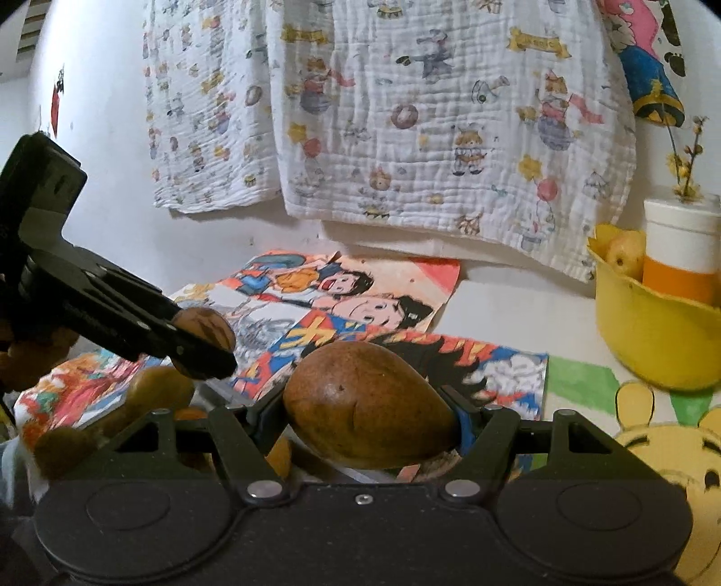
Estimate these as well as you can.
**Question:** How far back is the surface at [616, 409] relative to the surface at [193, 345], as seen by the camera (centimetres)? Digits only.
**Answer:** 3.3

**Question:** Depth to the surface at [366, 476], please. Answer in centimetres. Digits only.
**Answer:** 17.4

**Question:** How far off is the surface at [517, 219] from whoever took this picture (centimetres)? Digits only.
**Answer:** 35.0

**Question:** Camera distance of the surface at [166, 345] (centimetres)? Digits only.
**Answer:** 15.6

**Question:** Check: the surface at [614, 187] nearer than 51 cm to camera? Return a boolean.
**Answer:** True

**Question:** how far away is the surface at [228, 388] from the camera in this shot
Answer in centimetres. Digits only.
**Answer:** 27.2

